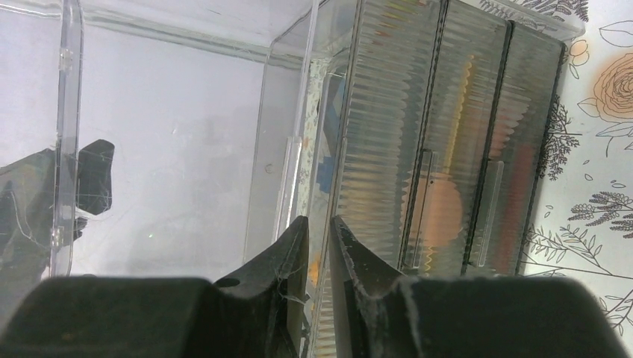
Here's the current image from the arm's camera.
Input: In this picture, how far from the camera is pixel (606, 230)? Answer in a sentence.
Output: I'd say 188 mm.
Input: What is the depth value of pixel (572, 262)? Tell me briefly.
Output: Looks like 202 mm.
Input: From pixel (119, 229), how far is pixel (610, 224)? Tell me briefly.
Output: Best guess: 700 mm.
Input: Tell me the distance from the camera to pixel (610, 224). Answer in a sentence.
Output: That's 186 mm.
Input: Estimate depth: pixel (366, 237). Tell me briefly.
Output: 182 mm.
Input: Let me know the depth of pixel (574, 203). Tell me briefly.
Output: 204 mm or so.
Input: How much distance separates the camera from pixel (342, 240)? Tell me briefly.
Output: Roughly 107 mm from the viewpoint.
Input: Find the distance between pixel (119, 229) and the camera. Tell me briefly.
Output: Estimated at 611 mm.
